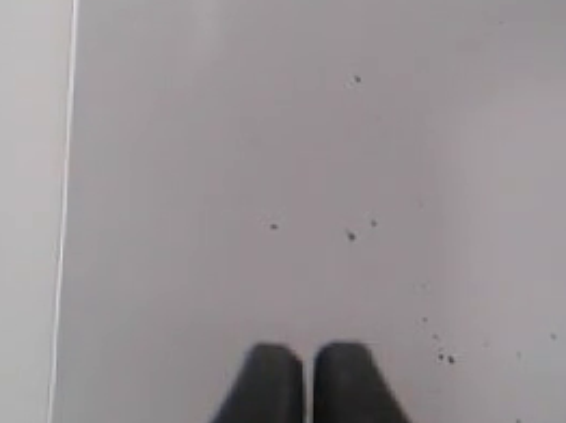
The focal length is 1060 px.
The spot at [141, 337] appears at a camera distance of 1167 millimeters.
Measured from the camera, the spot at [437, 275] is 908 millimeters away.
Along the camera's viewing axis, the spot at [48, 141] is 1261 millimeters out.
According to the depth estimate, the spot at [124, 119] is 1194 millimeters from the camera.
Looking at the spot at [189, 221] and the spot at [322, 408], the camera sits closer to the spot at [322, 408].
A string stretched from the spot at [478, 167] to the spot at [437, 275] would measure 100 millimeters.
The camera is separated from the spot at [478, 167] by 884 millimeters.
